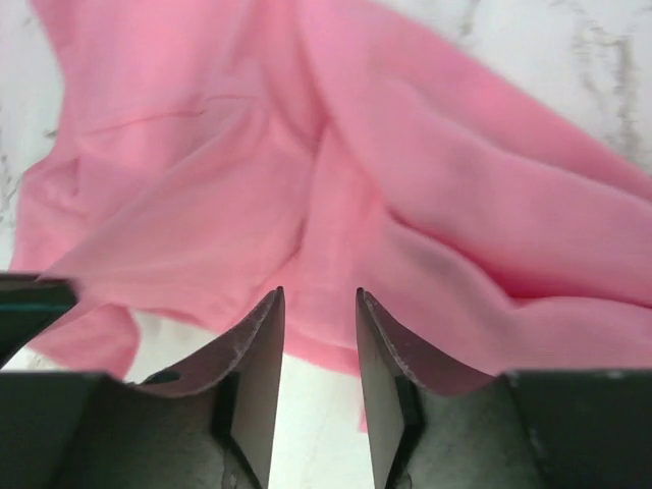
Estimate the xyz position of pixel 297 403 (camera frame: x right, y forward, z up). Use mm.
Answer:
(-16, 239, -95)

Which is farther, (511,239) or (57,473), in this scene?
(511,239)

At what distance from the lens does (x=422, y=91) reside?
0.669 ft

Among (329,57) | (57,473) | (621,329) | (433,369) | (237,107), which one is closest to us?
(57,473)

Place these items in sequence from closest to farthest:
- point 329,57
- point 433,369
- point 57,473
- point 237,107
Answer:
point 57,473 < point 433,369 < point 329,57 < point 237,107

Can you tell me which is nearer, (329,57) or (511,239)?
(511,239)

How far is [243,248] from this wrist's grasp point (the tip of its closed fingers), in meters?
0.078

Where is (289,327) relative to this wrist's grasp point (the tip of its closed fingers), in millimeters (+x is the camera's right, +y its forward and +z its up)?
(-17, 69, -24)

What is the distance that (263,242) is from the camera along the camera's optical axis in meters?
0.213

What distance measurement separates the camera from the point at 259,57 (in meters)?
0.232

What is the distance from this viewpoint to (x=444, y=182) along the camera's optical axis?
0.190 metres

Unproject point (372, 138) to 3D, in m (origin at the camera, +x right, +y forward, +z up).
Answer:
(0.024, 0.198, 0.053)

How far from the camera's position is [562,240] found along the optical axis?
7.00 inches

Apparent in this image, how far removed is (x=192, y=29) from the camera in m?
0.243

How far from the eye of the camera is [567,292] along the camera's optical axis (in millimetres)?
183

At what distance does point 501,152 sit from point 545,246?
0.157ft

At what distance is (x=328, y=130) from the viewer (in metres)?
0.209

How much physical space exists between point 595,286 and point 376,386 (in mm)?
134

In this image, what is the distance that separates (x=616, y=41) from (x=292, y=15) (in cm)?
16.6

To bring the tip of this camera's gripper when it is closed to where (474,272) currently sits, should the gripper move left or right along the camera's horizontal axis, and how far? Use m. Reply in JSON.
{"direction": "right", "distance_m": 0.072}

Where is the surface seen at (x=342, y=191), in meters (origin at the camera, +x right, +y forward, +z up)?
(0.010, 0.206, 0.028)

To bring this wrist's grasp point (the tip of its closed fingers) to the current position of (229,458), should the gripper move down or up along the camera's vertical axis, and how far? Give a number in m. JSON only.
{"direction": "down", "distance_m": 0.017}

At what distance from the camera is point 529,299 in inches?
7.48

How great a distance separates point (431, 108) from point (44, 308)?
20.3 cm

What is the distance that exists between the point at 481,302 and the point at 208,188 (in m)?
0.145

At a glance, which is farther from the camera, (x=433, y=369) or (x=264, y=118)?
(x=264, y=118)

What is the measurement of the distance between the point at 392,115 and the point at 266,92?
0.075 m
